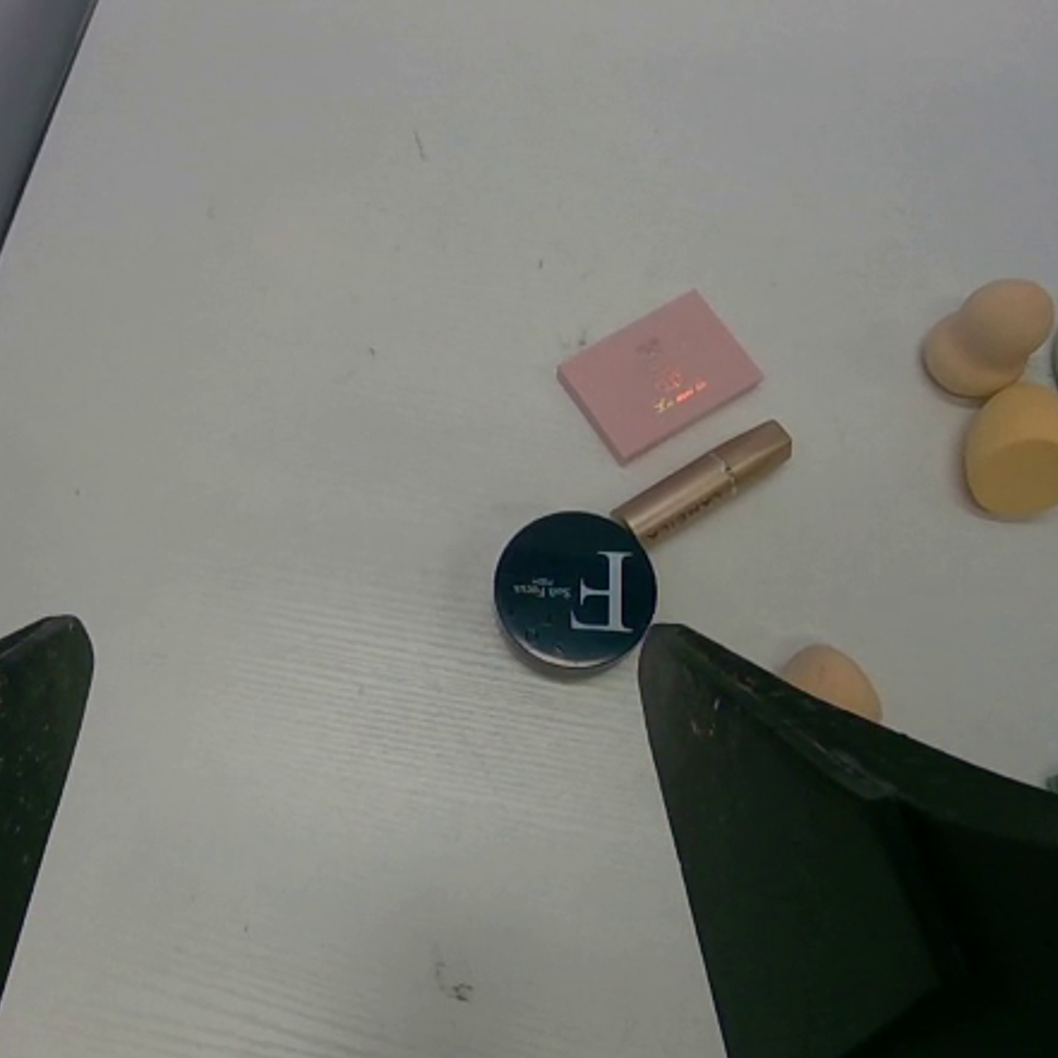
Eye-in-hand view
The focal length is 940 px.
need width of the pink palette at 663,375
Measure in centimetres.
Something like 5.3 cm.

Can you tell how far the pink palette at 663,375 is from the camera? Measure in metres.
Estimated at 0.407 m.

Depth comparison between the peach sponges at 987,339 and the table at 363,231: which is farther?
That's the table.

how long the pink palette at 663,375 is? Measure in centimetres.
About 7.5 cm, I think.

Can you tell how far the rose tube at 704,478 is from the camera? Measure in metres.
0.381 m.

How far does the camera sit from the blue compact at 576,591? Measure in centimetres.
Looks like 36.3 cm.

